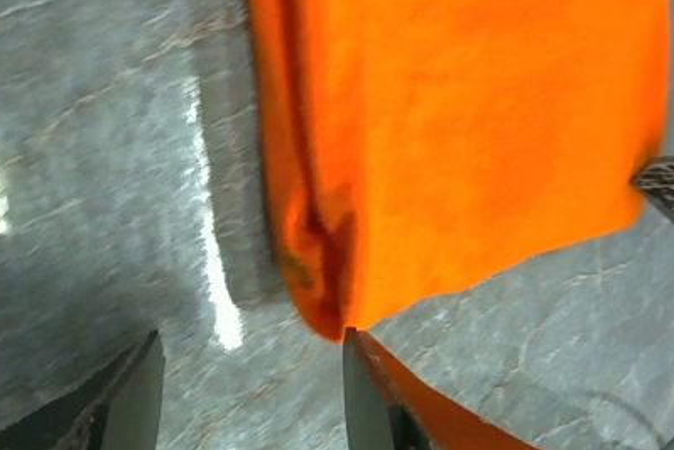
Distance the end effector must still advance to draw level with the orange cloth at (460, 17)? Give it in cm. Format: JSON Answer: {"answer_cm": 8.0}
Am I to the right of the orange cloth, meaning I should slide left? Format: JSON Answer: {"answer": false}
